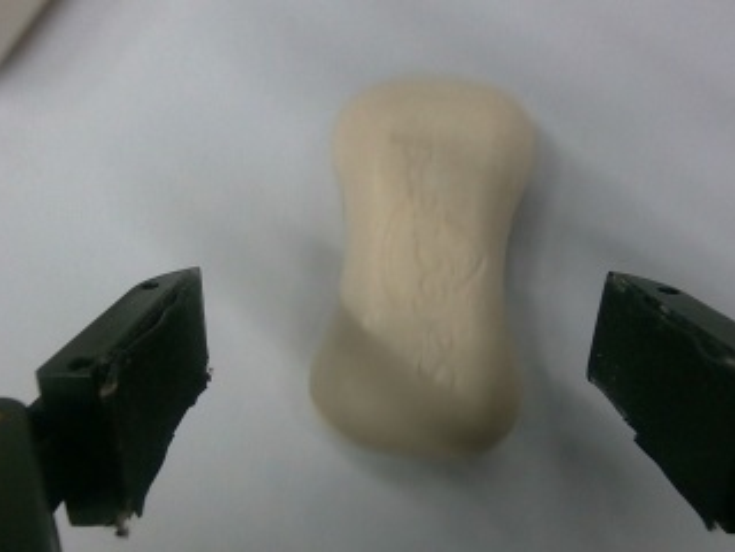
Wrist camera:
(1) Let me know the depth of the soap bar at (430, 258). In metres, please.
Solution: 0.115
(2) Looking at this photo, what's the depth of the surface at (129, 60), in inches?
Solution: 6.1
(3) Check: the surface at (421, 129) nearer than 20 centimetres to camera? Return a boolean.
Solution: True
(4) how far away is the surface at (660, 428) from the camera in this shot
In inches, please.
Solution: 3.2
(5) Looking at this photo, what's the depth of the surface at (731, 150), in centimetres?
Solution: 14.2
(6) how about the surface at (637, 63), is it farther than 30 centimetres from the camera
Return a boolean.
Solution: False
